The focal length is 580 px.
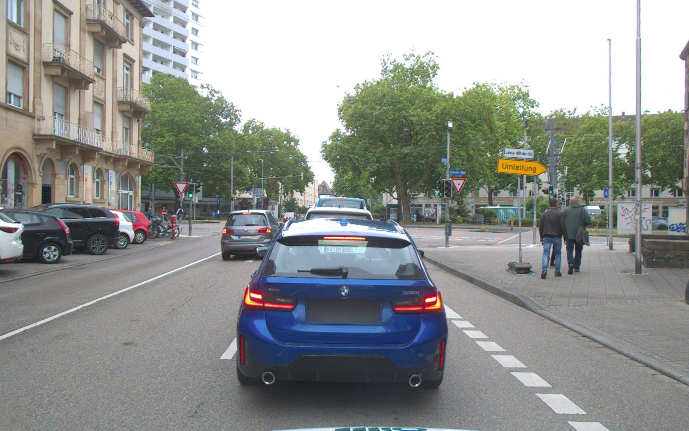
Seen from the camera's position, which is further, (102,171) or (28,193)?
(102,171)

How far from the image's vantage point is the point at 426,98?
233 ft

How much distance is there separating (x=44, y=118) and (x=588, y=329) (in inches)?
1104

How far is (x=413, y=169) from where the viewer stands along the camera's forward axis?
72071 millimetres

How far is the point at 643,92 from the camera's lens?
13447mm

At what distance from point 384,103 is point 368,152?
5.84 meters

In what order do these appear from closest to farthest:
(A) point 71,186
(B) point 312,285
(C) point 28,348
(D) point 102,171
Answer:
1. (B) point 312,285
2. (C) point 28,348
3. (A) point 71,186
4. (D) point 102,171

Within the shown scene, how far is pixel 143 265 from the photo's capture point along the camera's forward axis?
17292 millimetres

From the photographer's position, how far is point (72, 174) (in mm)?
32792

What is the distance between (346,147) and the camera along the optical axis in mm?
73506

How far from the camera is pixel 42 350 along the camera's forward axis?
6.54 metres

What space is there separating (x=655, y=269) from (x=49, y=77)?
28.3m

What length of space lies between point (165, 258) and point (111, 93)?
2211cm

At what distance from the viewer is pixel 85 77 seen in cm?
3137

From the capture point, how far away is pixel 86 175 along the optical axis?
3356 cm

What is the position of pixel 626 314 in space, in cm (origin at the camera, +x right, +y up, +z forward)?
(416, -147, 872)

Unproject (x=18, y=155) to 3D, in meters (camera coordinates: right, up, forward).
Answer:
(-15.32, 2.48, 26.77)

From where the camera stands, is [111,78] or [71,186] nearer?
[71,186]

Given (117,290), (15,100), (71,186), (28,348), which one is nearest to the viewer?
(28,348)

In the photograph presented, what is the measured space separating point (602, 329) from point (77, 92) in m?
32.0

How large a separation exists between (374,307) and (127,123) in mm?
40642

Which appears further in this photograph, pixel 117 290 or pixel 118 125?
pixel 118 125

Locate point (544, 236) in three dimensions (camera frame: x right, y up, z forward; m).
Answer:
(4.46, -0.53, 13.28)
